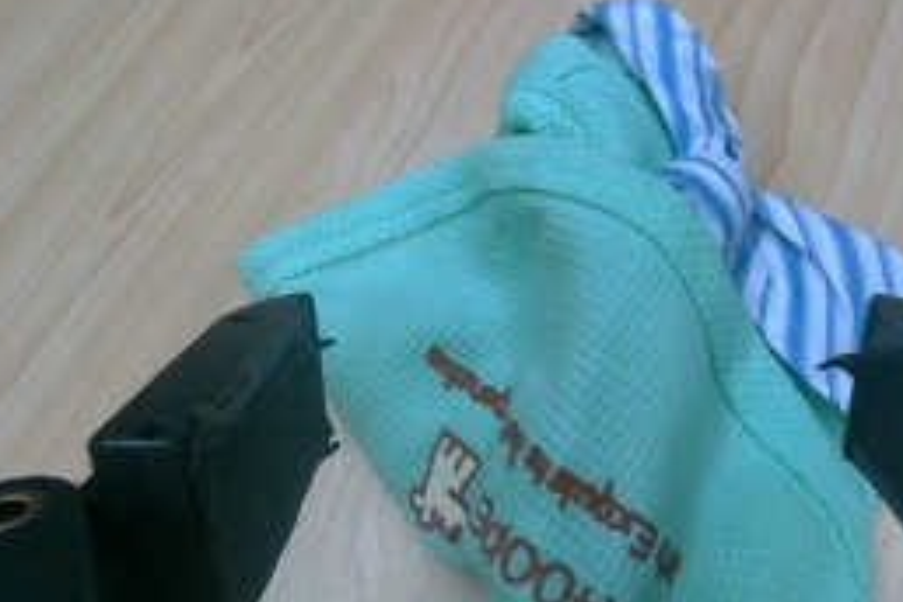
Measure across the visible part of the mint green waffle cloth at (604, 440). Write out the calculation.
Real size ≈ 9.0 cm
Edges: (437, 551), (759, 339)
Size in pixels = √((759 − 437)² + (551 − 339)²) = 386 px
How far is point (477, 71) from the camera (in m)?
0.249
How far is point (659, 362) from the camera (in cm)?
15.6
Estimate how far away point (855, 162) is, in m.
0.213
